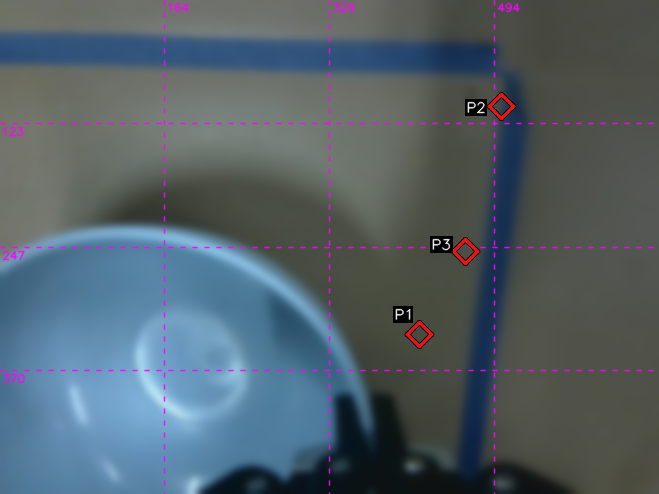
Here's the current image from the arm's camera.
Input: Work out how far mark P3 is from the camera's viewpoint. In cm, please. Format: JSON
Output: {"result_cm": 17.7}
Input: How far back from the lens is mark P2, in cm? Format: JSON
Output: {"result_cm": 16.3}
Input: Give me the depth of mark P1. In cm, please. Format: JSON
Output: {"result_cm": 18.7}
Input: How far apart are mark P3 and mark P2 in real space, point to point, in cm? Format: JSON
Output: {"result_cm": 5.3}
